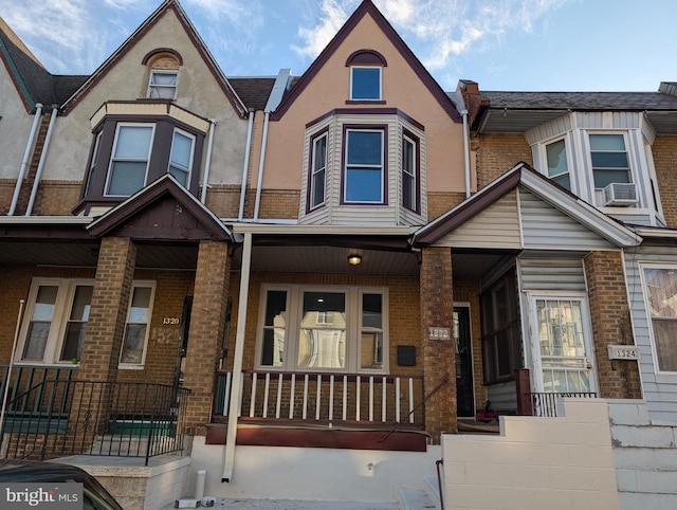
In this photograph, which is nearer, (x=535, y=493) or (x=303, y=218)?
(x=535, y=493)

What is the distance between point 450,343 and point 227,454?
350 cm

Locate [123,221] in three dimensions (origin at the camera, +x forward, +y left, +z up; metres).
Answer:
(8.10, 3.46, 0.54)

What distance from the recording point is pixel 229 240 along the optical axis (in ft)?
26.4

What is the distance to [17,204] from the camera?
10711 mm

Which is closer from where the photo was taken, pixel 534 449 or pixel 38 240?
pixel 534 449

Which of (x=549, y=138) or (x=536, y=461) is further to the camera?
(x=549, y=138)

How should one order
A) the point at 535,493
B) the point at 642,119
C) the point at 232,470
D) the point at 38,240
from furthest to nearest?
the point at 642,119 > the point at 38,240 > the point at 232,470 > the point at 535,493

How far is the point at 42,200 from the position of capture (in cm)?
1074

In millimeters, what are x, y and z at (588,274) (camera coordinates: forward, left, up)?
(7930, -3937, -308)

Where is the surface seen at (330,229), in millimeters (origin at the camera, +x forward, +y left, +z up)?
(7992, 126, 411)

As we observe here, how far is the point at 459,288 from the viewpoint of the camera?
10.2 m

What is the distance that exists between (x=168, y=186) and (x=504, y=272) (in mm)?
5795

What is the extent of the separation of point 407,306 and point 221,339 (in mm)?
3919

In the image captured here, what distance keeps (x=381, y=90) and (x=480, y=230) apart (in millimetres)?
4964

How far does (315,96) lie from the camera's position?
450 inches

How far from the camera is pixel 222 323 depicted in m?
7.94

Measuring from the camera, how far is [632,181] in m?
9.94

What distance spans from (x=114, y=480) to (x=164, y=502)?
804 mm

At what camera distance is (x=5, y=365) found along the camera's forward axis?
7699 millimetres

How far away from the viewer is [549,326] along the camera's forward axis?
26.0ft

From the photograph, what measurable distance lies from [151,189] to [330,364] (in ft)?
15.2

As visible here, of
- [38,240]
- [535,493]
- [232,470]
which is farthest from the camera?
[38,240]
